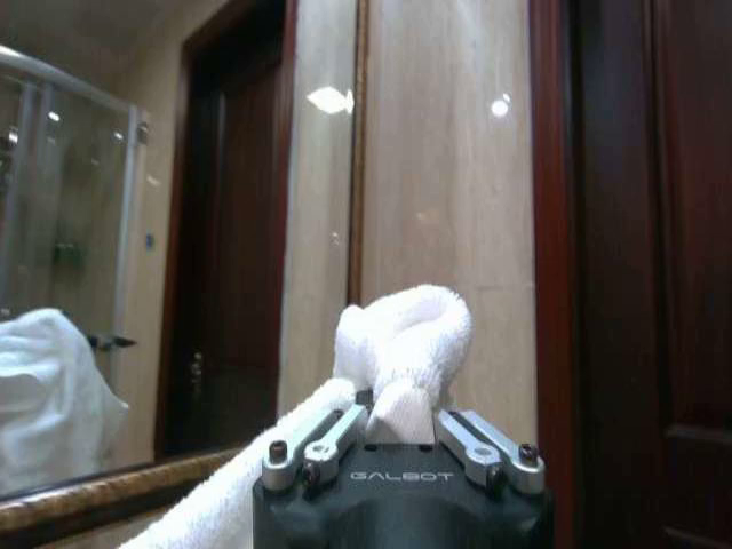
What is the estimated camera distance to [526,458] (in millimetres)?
126

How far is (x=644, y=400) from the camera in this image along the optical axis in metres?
0.694

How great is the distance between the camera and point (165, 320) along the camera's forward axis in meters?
1.592

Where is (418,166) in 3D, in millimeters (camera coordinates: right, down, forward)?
(124, -221, 951)

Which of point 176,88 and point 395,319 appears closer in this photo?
point 395,319

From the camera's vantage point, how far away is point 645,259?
0.714 m

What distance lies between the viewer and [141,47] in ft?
6.757

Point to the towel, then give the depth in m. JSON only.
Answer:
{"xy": [403, 340], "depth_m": 0.200}

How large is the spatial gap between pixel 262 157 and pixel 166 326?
694mm

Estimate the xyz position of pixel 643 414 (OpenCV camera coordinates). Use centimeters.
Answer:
(51.4, 18.7, 69.3)

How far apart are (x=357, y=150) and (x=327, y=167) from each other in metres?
0.263

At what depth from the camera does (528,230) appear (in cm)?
77.2

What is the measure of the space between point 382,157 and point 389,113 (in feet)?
0.309

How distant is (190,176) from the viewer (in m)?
1.654

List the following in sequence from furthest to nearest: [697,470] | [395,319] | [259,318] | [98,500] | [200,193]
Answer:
[200,193]
[259,318]
[697,470]
[98,500]
[395,319]

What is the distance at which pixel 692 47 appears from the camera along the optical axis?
2.309 ft

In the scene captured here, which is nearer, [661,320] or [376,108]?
[661,320]

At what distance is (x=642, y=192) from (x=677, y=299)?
6.52 inches
